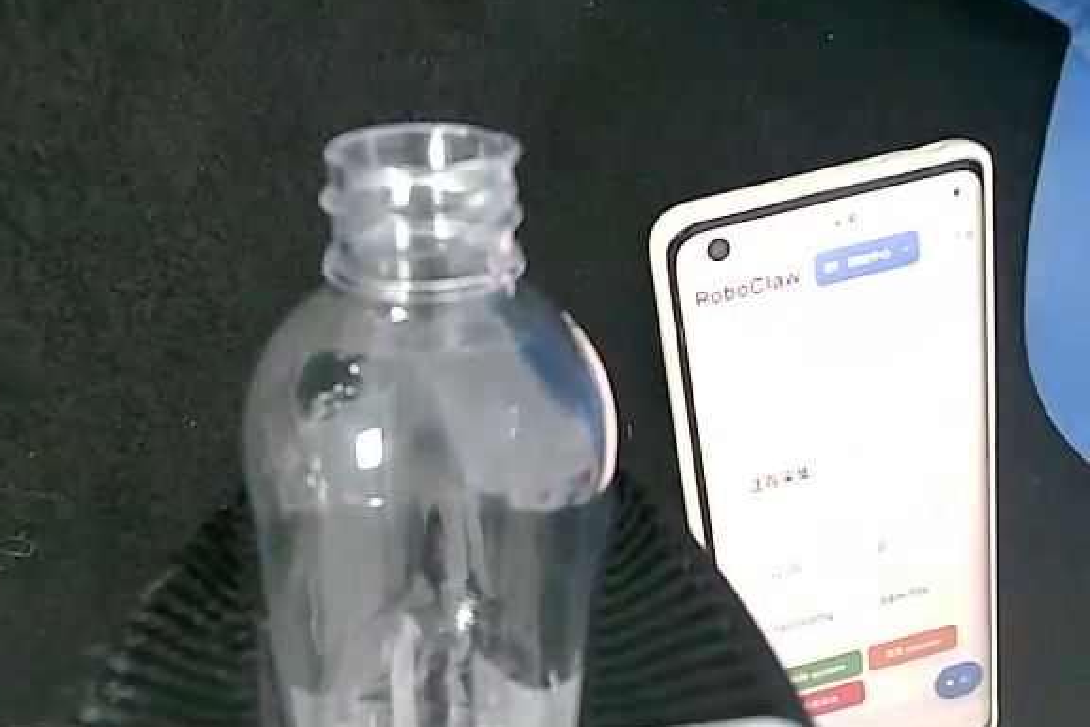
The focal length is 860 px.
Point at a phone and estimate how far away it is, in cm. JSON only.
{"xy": [835, 461], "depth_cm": 20.4}
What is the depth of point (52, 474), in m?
0.19
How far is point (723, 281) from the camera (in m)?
0.19
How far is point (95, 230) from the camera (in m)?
0.18
